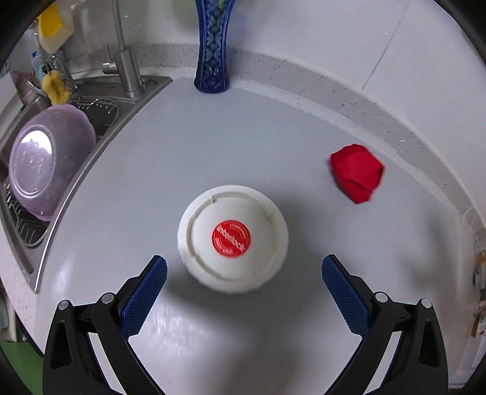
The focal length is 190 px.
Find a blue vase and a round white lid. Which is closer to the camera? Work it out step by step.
Blue vase: pixel (218, 78), depth: about 22.6 cm
Round white lid: pixel (233, 233), depth: about 16.0 cm
Comparison: 16.0 < 22.6
Closer to the camera: round white lid
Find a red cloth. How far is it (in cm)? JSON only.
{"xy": [358, 172], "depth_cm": 16.9}
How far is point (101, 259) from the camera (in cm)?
14.0
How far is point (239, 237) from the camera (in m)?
0.16
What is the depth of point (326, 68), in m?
0.21
